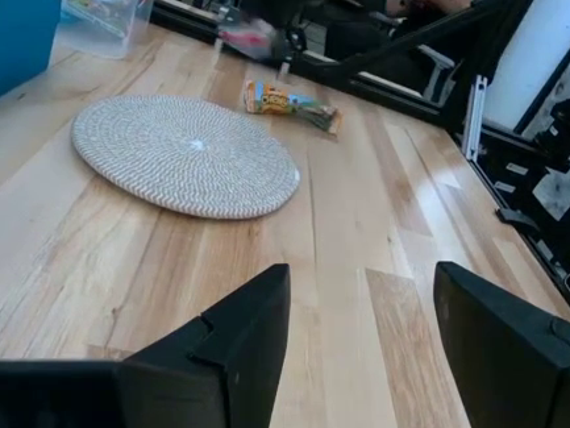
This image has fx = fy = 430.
the surface at <379, 102> → the surface at <461, 295> length	690 mm
the surface at <475, 267> → the surface at <546, 140> length	547 mm
the surface at <149, 302> → the surface at <404, 398> length	163 mm
depth at the surface at <379, 102>	729 mm
camera-nearest of the surface at <149, 302> and the surface at <546, 140>	The surface at <149, 302>
